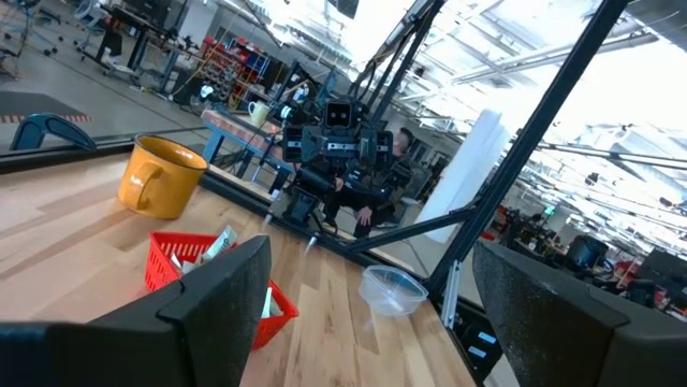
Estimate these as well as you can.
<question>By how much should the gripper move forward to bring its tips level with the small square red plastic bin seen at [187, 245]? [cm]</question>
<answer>26.8 cm.</answer>
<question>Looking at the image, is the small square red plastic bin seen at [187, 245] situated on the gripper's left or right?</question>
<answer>Left.</answer>
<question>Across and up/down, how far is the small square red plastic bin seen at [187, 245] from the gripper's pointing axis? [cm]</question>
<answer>19.9 cm left and 13.8 cm down.</answer>
